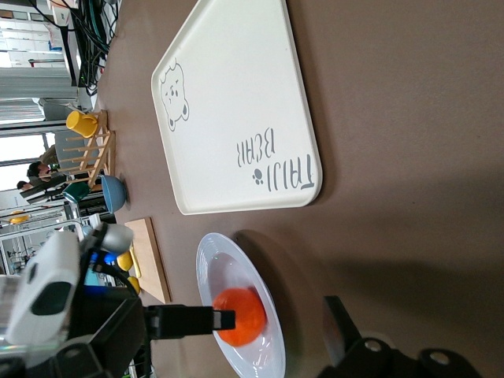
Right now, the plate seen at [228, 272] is twelve inches from the gripper tips.
